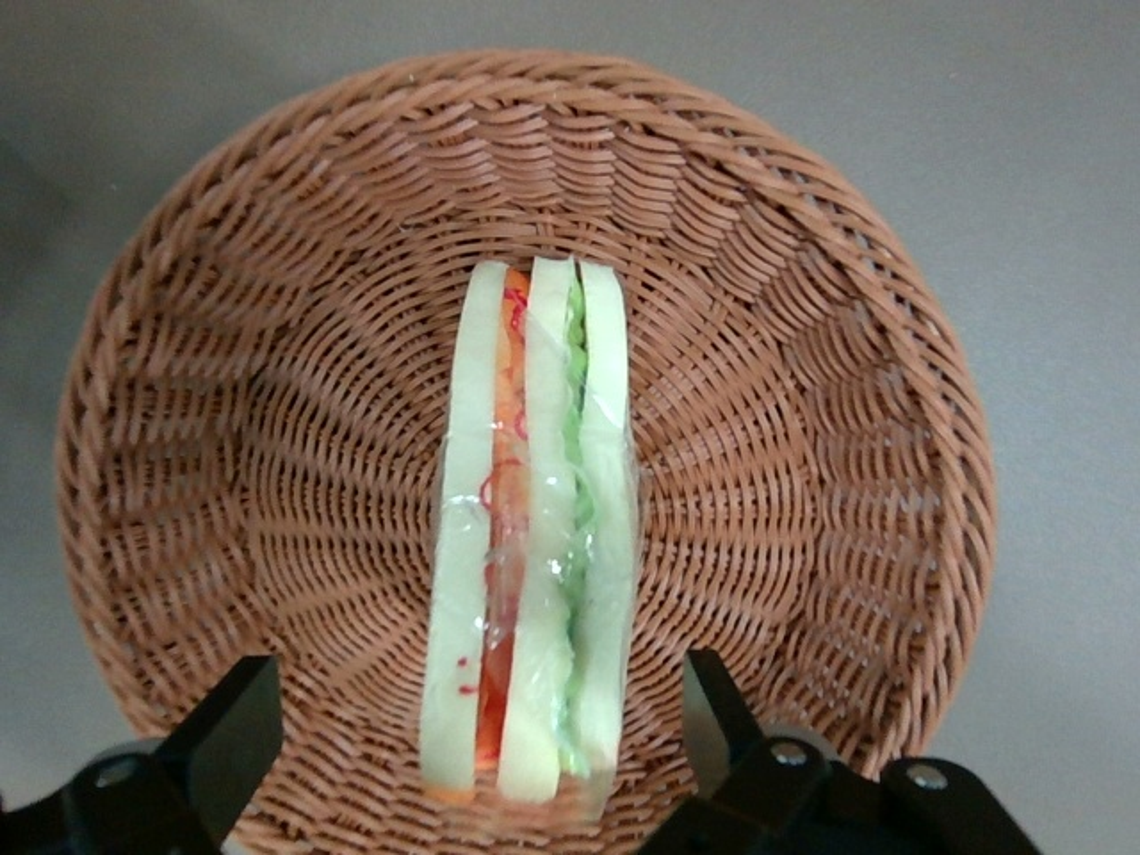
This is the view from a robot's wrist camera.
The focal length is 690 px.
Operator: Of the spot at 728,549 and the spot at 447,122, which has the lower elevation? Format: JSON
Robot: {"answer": "spot at 728,549"}
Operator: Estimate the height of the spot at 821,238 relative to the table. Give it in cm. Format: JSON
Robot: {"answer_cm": 5.7}
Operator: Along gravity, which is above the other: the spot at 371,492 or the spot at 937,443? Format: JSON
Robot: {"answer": "spot at 937,443"}
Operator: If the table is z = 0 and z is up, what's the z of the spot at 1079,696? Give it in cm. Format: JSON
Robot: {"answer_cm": 0.0}
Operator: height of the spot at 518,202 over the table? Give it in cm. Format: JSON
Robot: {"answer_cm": 1.7}
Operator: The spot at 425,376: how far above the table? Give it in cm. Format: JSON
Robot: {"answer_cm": 1.6}
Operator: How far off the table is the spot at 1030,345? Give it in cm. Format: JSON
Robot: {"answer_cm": 0.0}
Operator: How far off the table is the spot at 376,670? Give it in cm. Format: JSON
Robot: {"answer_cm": 1.5}
